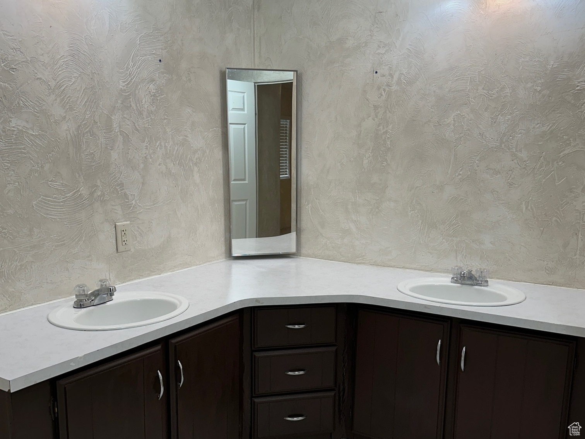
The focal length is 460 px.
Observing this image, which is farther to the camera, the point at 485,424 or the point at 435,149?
the point at 435,149

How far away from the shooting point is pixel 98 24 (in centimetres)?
177

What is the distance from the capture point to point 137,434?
1452mm

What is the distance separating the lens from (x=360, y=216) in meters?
2.37

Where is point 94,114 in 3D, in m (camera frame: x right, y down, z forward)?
(-0.76, -0.41, 1.78)

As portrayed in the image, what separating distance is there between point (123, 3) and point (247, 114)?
76 cm

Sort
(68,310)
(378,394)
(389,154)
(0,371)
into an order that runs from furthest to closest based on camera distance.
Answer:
(389,154)
(378,394)
(68,310)
(0,371)

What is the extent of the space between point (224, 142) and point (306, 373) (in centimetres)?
122

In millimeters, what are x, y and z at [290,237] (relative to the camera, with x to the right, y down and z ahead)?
(-12, 99, 2498)

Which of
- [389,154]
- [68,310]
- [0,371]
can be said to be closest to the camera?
[0,371]

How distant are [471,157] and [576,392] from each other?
1.02 m

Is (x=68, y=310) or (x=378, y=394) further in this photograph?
(x=378, y=394)

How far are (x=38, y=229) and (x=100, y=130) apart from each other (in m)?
0.45

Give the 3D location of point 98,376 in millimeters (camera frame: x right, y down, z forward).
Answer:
(-558, 450, 1322)

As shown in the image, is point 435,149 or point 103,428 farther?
point 435,149

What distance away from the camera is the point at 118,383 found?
1.38 m

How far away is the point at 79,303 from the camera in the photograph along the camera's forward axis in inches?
64.7

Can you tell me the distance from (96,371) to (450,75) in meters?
1.84

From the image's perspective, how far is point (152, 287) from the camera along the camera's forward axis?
6.31 feet

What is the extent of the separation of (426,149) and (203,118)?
109cm

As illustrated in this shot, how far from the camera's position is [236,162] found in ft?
7.86

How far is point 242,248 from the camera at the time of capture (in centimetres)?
246

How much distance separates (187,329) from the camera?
1.62m
